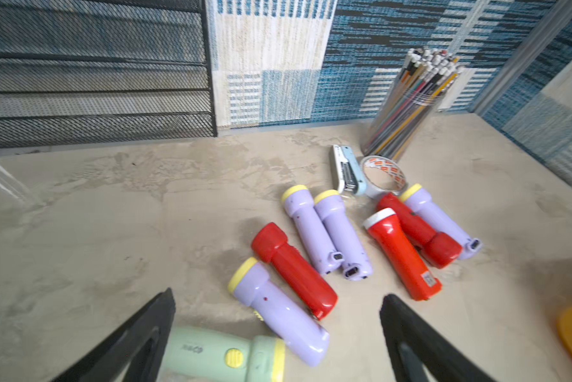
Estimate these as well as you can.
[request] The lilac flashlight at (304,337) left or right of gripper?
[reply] right
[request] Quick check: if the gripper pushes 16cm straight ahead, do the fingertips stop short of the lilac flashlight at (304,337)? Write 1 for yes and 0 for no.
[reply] 0
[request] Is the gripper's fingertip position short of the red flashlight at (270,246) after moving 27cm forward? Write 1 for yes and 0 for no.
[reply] 0
